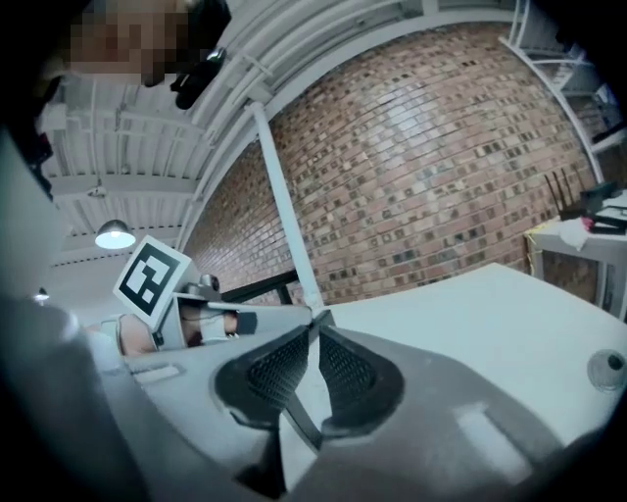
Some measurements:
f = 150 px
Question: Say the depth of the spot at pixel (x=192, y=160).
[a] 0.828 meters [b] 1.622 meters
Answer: b

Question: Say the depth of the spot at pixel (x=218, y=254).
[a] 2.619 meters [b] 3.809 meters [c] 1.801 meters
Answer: c

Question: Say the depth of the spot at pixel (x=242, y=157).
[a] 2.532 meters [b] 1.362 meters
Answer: b

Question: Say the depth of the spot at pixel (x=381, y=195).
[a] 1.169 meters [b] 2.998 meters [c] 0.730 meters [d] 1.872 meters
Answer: c

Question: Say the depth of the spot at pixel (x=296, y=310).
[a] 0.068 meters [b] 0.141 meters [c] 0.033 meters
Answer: b

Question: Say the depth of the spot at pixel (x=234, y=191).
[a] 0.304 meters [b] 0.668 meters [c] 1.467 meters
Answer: c

